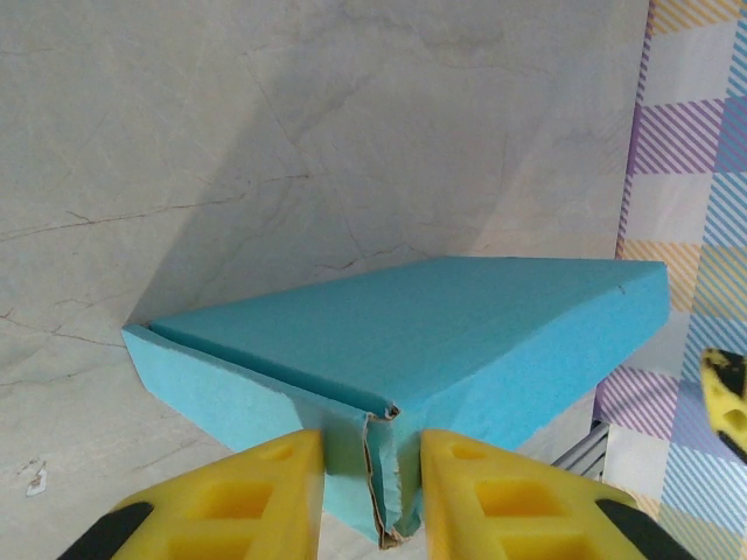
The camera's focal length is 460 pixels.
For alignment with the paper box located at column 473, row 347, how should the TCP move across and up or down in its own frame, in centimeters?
right: 2.7, up: 0.5
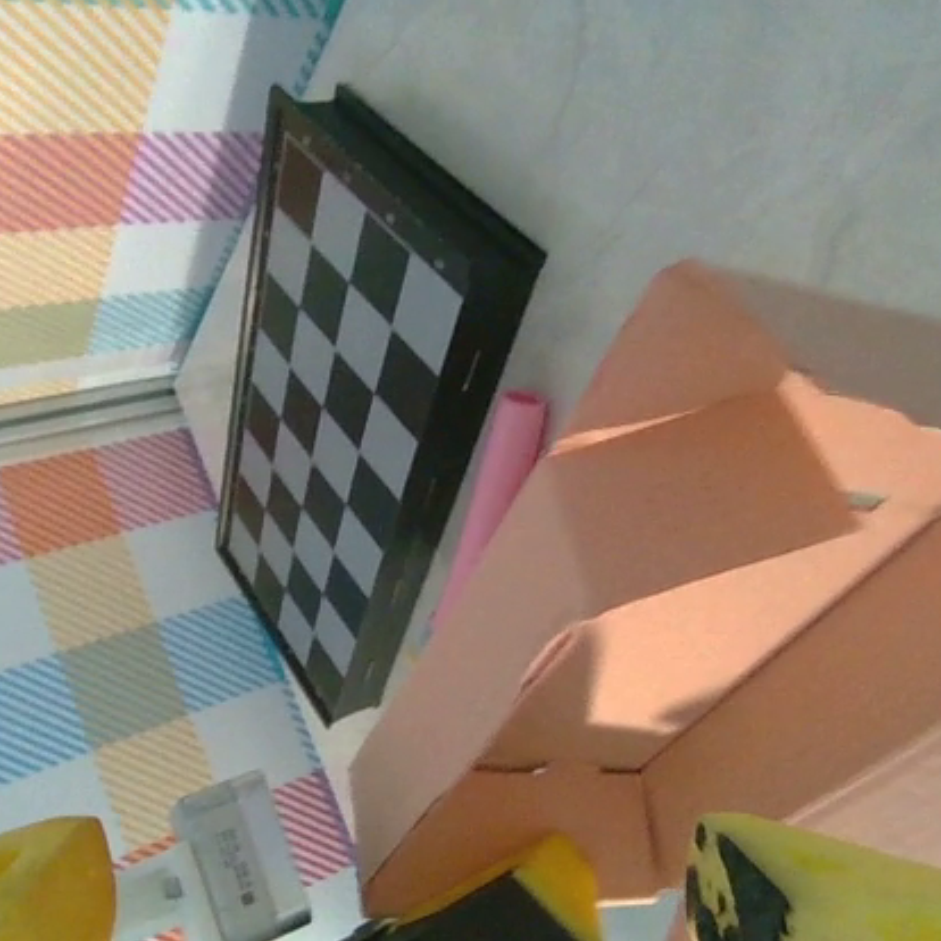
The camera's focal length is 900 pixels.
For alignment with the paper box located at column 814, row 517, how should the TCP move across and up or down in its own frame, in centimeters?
right: 7.0, up: 0.8
